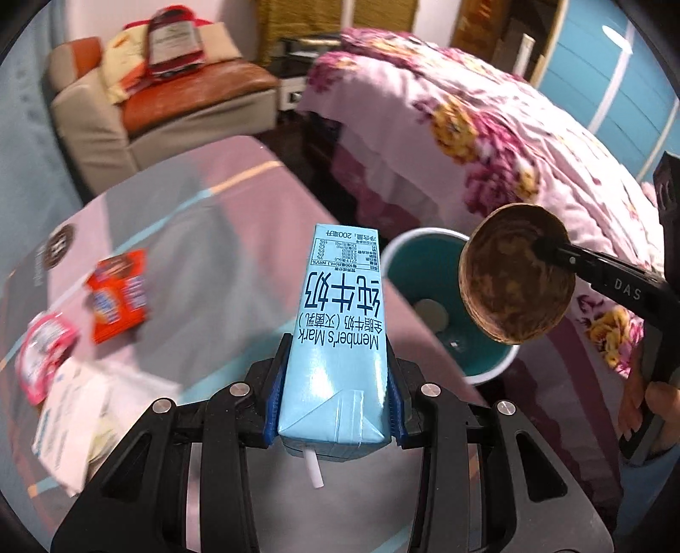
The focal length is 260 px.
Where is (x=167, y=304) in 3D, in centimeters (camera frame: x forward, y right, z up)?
(21.5, -15.9, -2.7)

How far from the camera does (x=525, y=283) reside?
0.566 feet

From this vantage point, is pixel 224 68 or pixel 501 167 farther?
pixel 224 68

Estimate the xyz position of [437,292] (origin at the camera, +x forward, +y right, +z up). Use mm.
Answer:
(474, 202, -29)

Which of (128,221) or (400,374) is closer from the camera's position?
(400,374)

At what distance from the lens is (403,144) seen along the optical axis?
1.516ft

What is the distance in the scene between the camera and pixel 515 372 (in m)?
0.471

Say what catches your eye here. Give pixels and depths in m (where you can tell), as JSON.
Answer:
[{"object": "pink wrapper", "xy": [43, 362]}, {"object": "sofa", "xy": [169, 106], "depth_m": 0.666}, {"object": "orange snack packet", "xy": [119, 293], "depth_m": 0.175}, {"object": "light blue milk carton", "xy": [340, 335], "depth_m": 0.099}, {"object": "white pack", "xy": [72, 420]}, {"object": "bin", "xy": [407, 264], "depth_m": 0.407}]

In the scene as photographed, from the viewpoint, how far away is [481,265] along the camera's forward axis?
0.598 ft

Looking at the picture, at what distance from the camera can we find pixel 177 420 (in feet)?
0.206

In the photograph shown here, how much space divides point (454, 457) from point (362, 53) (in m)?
0.839

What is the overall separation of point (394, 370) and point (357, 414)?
0.073 feet

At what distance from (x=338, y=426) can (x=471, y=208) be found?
0.429 m

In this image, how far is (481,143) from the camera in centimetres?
34.6

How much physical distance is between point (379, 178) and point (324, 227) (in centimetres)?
47.9

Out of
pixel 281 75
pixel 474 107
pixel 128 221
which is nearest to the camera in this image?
pixel 128 221

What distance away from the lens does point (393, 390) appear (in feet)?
0.267

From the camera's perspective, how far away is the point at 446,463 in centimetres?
4.7
